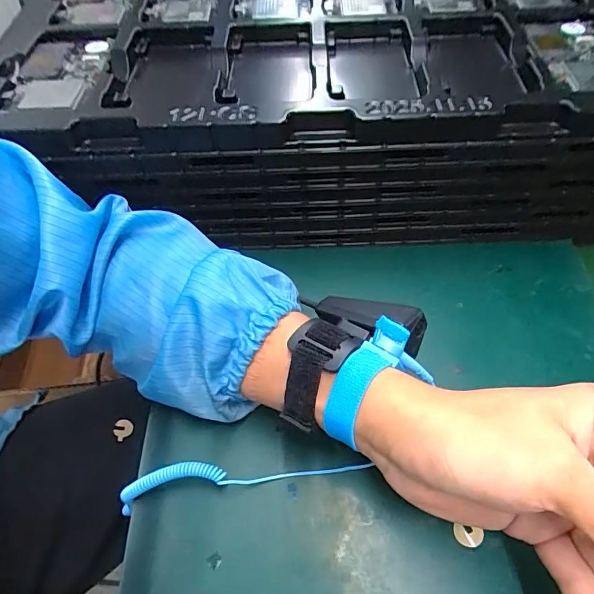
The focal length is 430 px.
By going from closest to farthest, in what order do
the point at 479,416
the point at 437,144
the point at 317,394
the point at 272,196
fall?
1. the point at 479,416
2. the point at 317,394
3. the point at 437,144
4. the point at 272,196

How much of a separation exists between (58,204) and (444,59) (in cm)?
34.6

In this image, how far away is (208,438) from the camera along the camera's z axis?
0.300 meters

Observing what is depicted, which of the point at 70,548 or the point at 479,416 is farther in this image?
the point at 70,548

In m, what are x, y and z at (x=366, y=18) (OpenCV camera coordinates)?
(0.067, -0.257, 0.425)

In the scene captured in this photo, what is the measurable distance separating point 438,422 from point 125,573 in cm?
20.5

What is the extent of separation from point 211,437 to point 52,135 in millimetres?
238

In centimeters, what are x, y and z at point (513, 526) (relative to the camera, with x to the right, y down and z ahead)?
(10.9, 11.6, 19.8)

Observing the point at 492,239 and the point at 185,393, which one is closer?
the point at 185,393

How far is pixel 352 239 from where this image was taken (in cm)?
39.2

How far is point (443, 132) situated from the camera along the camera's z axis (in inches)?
12.46

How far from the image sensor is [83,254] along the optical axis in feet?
0.927

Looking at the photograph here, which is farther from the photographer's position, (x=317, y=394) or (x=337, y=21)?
(x=337, y=21)

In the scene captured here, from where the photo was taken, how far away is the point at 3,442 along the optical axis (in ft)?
1.375

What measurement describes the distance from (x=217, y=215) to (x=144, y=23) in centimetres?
20.2

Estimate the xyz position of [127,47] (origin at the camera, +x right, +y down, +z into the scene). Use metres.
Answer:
(-0.141, -0.207, 0.393)

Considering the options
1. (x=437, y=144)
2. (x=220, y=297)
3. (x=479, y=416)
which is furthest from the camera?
(x=437, y=144)

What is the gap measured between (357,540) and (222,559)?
82 millimetres

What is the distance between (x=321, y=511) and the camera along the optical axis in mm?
255

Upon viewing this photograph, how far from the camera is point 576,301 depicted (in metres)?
0.341

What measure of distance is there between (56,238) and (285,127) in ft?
0.556

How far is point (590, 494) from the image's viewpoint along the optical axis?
0.494 feet

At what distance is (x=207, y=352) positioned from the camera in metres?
0.249
